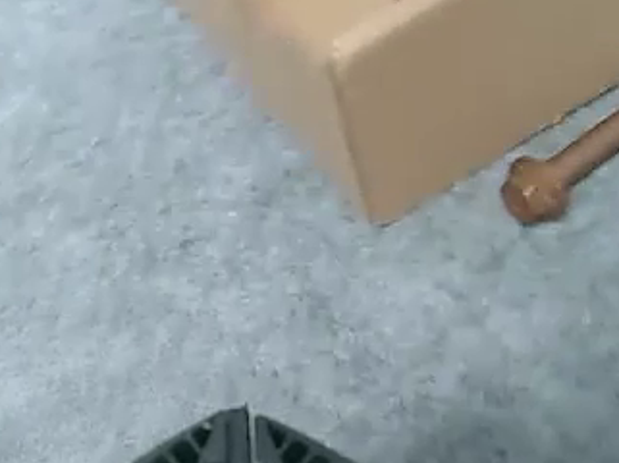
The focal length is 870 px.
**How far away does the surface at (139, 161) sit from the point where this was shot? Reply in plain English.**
Somewhere near 31.7 centimetres.

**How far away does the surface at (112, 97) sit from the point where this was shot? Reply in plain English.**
Somewhere near 34.4 centimetres.

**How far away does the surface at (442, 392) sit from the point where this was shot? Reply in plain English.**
Somewhere near 22.9 centimetres.

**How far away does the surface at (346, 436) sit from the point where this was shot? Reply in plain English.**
Somewhere near 22.8 centimetres.

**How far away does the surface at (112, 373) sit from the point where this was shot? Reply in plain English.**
Somewhere near 26.0 centimetres.

